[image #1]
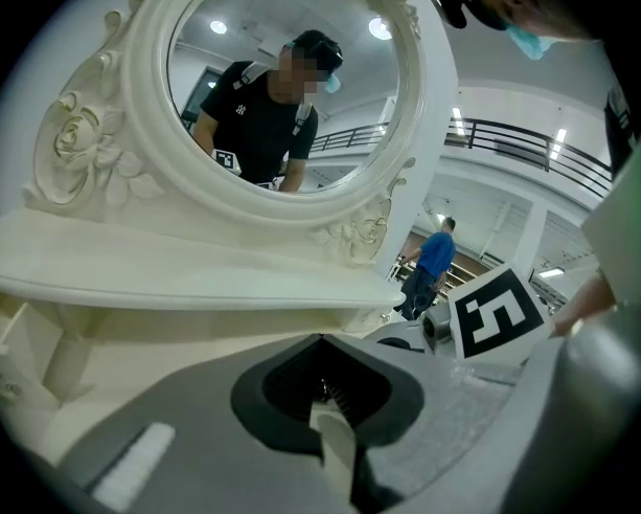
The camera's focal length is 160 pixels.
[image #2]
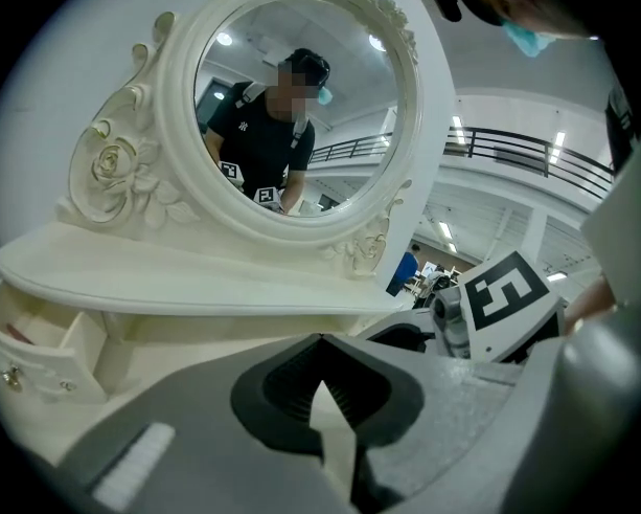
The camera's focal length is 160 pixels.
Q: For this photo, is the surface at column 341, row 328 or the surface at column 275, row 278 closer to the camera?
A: The surface at column 275, row 278.
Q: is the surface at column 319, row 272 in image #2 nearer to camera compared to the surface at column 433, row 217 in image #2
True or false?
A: True.
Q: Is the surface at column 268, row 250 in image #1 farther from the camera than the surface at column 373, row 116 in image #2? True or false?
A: False.
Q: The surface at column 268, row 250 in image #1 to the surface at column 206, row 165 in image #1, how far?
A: 147 millimeters.
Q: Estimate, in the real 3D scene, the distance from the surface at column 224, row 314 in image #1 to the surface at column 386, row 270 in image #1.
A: 560 millimeters.
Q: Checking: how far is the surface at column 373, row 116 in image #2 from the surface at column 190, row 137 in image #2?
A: 5462 millimeters.
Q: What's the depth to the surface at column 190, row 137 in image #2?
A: 128 millimeters.
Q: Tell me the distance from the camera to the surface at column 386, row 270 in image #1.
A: 594 millimeters.
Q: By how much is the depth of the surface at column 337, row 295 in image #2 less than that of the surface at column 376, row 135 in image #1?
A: 3102 millimeters.
